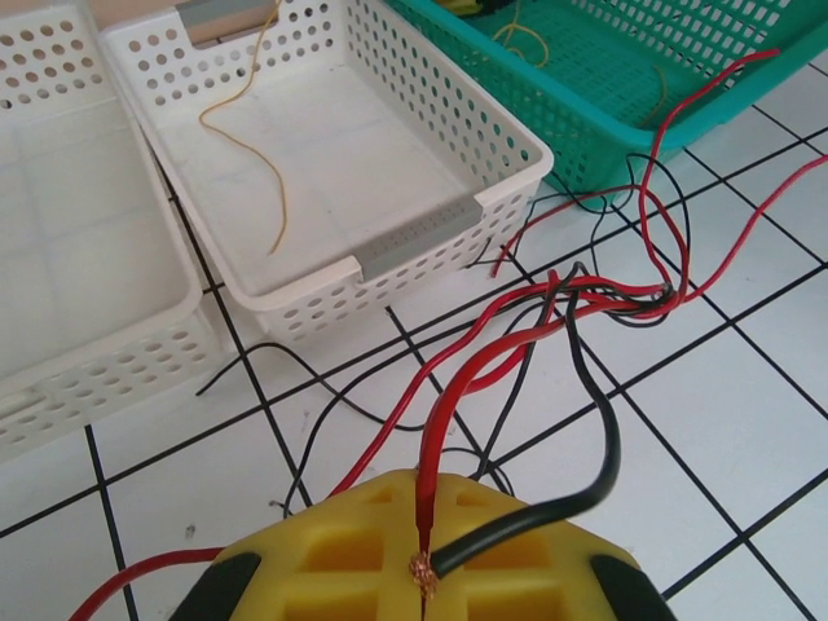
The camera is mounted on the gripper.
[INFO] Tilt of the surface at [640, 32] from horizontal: 57 deg
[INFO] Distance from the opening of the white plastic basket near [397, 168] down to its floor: 7.9 cm
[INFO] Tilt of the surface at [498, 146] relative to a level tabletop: 89 deg
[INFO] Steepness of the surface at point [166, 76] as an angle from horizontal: 84 deg
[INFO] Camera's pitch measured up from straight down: 32 deg
